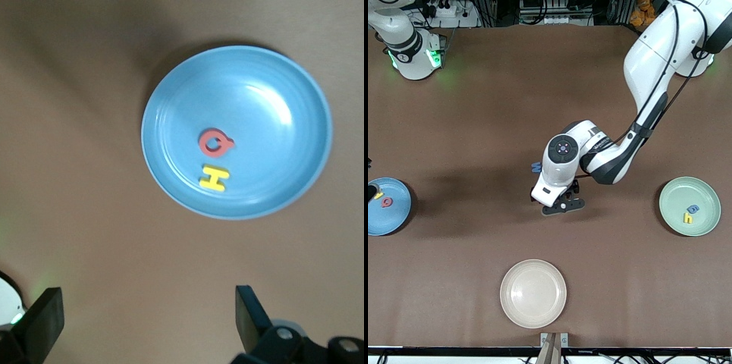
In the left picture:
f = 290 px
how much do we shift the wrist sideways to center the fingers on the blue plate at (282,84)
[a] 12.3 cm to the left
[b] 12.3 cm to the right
b
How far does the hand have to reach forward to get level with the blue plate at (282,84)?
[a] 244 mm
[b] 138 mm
b
